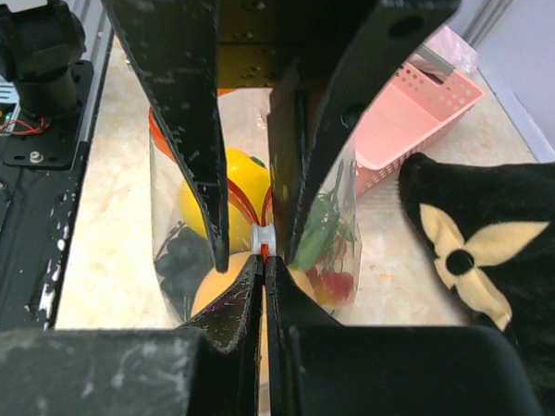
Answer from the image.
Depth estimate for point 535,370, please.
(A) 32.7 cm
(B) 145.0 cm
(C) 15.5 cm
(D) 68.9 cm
(A) 32.7 cm
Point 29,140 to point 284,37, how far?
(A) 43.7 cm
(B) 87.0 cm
(A) 43.7 cm
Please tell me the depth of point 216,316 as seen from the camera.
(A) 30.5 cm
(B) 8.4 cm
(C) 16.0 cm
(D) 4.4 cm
(B) 8.4 cm
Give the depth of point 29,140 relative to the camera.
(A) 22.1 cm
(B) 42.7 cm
(B) 42.7 cm
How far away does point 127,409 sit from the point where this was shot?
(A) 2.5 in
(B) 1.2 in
(B) 1.2 in
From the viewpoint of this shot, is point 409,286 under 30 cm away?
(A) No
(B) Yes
(A) No
